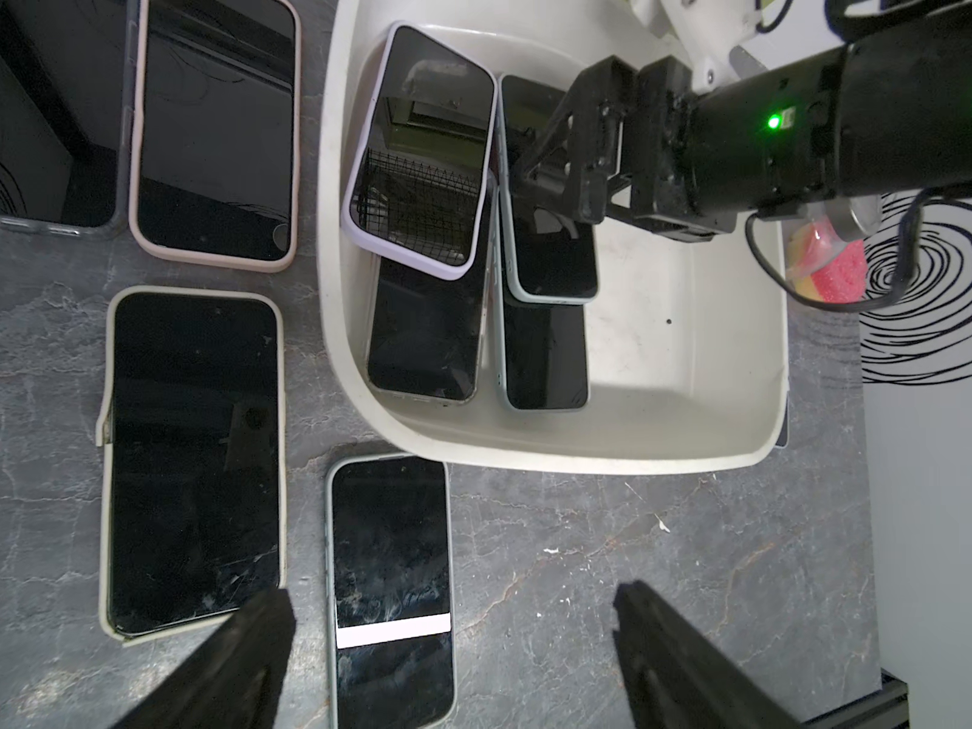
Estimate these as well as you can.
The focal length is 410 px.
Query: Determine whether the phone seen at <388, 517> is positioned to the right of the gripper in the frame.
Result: no
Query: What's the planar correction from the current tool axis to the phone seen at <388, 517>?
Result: left 3.7 centimeters, down 9.5 centimeters
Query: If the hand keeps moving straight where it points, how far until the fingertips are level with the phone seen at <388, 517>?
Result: 11.6 centimeters
